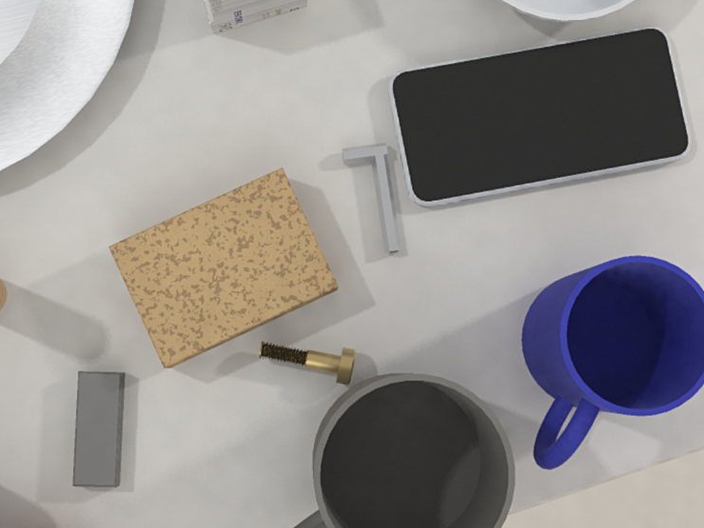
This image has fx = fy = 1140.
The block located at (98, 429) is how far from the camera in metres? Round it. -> 0.59 metres
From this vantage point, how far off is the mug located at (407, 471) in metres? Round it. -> 0.60 metres
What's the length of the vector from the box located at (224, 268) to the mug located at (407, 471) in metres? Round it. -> 0.14 metres
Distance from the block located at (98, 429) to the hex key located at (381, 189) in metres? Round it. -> 0.19 metres
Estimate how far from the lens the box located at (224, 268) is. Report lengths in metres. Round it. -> 0.58 metres
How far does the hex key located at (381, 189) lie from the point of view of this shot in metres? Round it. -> 0.61 metres
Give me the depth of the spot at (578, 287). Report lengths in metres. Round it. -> 0.52 metres
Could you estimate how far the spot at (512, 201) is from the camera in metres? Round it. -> 0.62 metres
